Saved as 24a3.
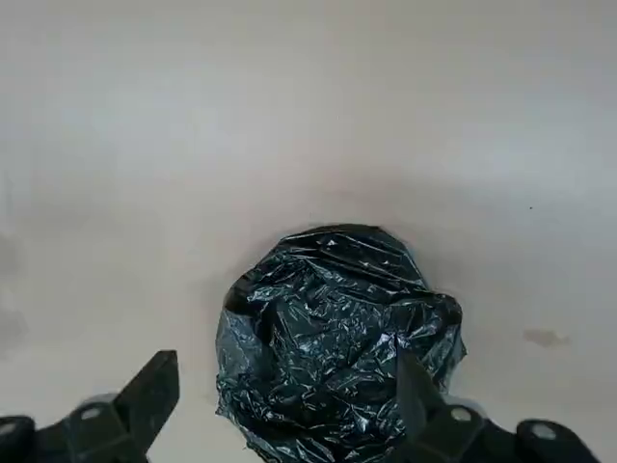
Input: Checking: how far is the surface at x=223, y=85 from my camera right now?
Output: I'd say 473 mm.
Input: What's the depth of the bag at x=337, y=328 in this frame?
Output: Roughly 529 mm from the viewpoint.
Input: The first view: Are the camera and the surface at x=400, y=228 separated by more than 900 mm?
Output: no
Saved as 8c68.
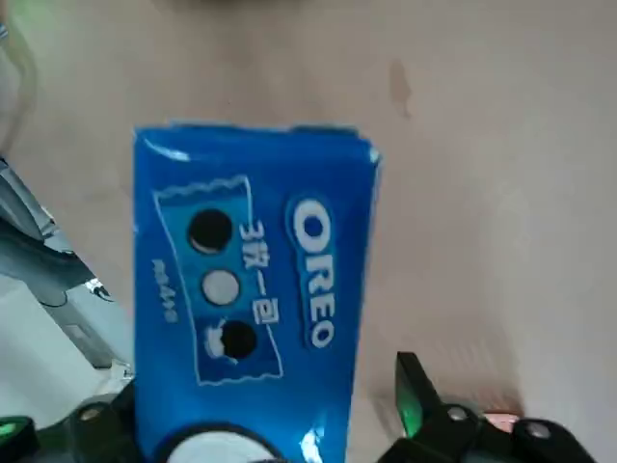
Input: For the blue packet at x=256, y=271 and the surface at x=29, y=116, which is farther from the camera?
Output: The surface at x=29, y=116 lies farther out.
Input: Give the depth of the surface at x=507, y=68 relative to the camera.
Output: About 404 mm.
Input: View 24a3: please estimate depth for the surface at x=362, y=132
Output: I'd estimate 484 mm.
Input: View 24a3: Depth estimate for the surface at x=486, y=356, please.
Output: Maybe 549 mm.
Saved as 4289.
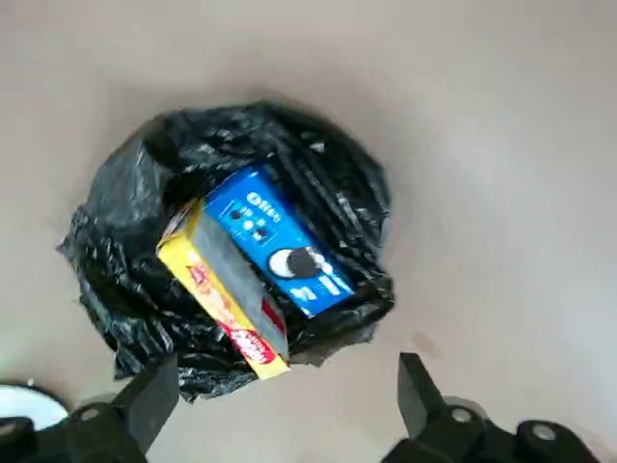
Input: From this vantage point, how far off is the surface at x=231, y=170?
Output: It's about 347 mm away.
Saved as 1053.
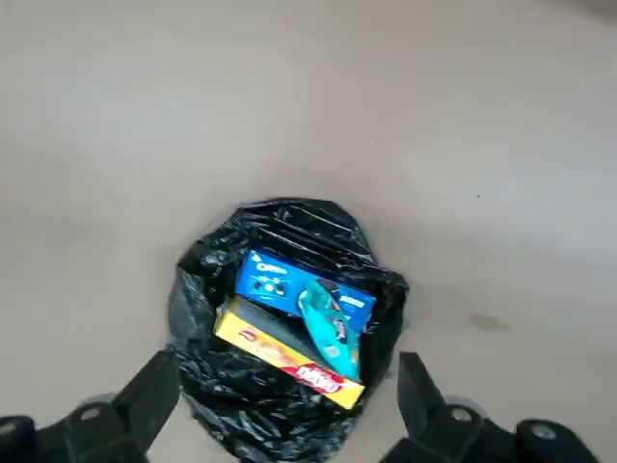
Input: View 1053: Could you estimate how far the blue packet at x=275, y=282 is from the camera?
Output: I'd estimate 490 mm.
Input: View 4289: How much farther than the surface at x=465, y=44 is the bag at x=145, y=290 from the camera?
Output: Around 124 mm, I think.
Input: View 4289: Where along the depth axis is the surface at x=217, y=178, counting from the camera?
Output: Depth: 355 mm.
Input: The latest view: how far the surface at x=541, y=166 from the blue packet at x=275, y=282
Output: I get 415 mm.
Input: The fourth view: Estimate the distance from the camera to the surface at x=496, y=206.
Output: That's 543 mm.
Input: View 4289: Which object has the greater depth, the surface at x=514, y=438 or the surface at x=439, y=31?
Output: Farther: the surface at x=439, y=31
